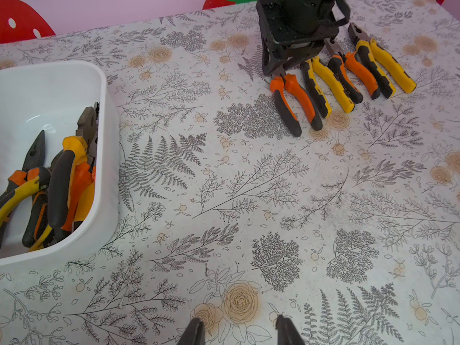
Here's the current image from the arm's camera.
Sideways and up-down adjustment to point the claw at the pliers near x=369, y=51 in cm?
right: 20.7 cm, up: 12.3 cm
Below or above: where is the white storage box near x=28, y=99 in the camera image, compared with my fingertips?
above
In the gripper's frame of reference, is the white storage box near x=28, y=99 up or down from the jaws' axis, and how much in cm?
up: 6.4 cm
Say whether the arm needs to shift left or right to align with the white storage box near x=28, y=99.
left
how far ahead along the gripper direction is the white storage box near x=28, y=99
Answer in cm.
~25.7 cm
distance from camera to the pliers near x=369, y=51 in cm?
~37.8 cm
